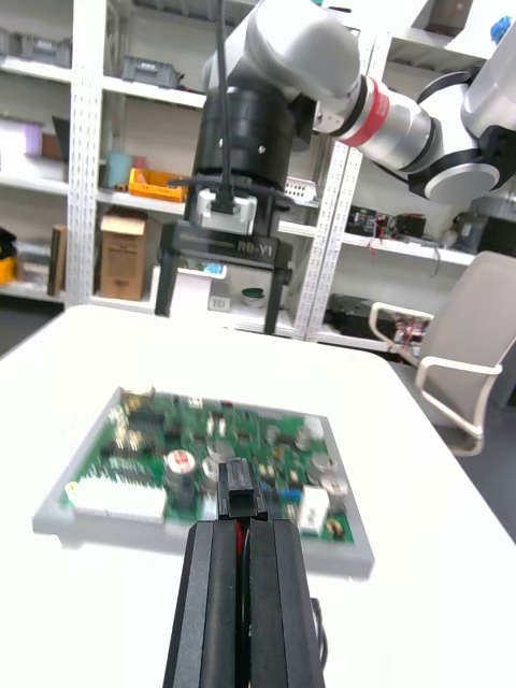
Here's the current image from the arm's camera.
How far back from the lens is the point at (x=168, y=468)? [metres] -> 0.272 m
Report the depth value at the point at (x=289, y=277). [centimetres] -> 36.8 cm
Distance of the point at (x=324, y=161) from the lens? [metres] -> 2.397 m
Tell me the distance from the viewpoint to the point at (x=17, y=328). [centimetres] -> 209.0 cm
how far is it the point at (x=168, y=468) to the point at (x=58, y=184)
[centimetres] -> 239.6 cm
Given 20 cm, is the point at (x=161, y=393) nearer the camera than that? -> no
